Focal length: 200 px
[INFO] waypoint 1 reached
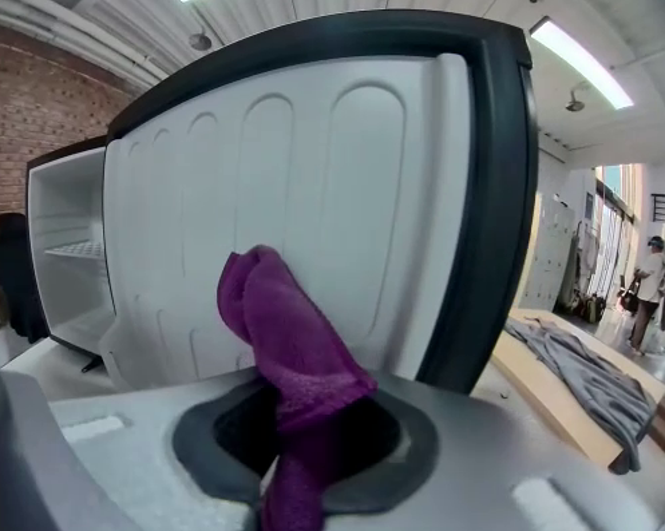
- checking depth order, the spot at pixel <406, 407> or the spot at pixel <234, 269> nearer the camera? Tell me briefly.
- Closer: the spot at pixel <406, 407>
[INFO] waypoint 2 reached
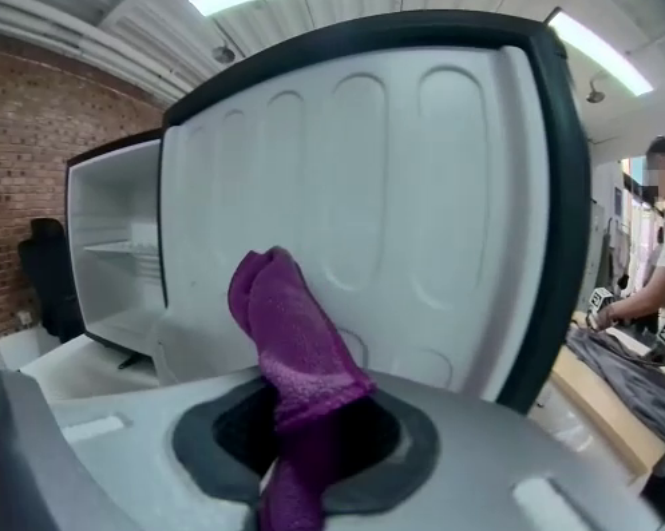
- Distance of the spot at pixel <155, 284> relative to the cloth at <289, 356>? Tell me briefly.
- Looks like 63.5 centimetres.
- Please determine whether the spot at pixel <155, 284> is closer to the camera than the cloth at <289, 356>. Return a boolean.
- false
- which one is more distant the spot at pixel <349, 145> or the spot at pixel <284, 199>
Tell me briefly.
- That's the spot at pixel <284, 199>.
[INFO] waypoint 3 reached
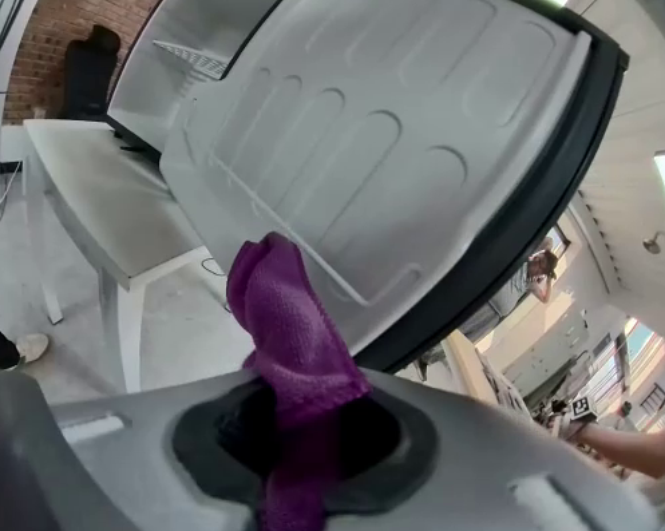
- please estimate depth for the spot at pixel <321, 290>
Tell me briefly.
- The camera is 14.4 centimetres from the spot at pixel <321, 290>.
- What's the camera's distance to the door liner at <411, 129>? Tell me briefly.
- 12.0 centimetres.
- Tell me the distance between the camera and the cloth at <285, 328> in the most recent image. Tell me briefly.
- Estimated at 9.2 centimetres.
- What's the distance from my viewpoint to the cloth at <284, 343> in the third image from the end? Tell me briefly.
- 9.2 centimetres, roughly.
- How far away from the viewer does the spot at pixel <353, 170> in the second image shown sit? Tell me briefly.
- Roughly 11.0 centimetres.
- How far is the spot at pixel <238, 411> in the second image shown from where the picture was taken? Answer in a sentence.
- The camera is 5.8 centimetres from the spot at pixel <238, 411> in the second image shown.
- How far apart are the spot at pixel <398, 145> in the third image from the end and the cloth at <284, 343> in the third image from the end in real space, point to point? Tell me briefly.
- Roughly 10.5 centimetres.
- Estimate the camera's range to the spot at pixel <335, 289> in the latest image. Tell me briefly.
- 14.1 centimetres from the camera.
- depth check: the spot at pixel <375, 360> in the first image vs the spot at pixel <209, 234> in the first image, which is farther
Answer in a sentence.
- That would be the spot at pixel <209, 234> in the first image.
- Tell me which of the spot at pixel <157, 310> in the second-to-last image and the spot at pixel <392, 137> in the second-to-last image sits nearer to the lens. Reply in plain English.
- The spot at pixel <392, 137> in the second-to-last image, I think.
